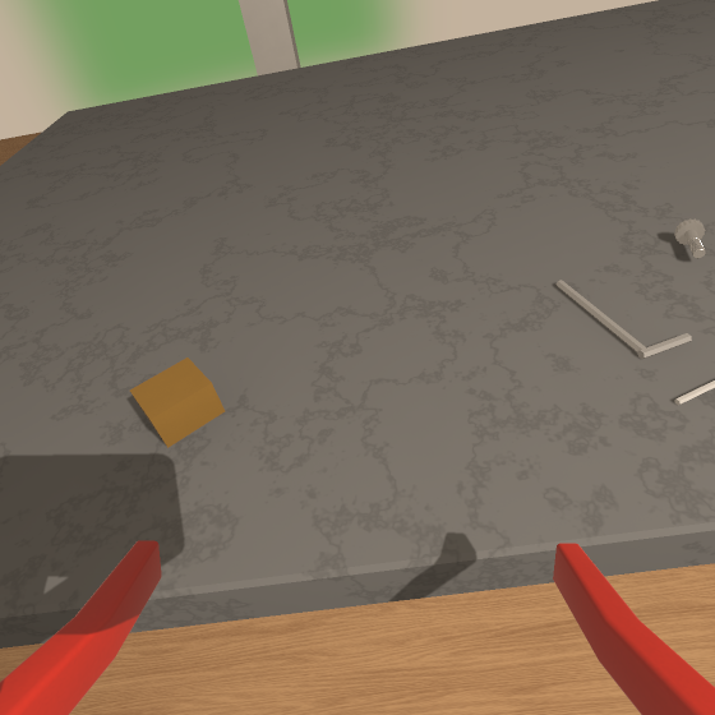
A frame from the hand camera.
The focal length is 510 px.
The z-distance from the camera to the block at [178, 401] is 236 mm.
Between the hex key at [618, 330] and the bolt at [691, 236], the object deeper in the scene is the bolt.
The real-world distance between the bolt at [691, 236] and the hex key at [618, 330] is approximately 89 mm.
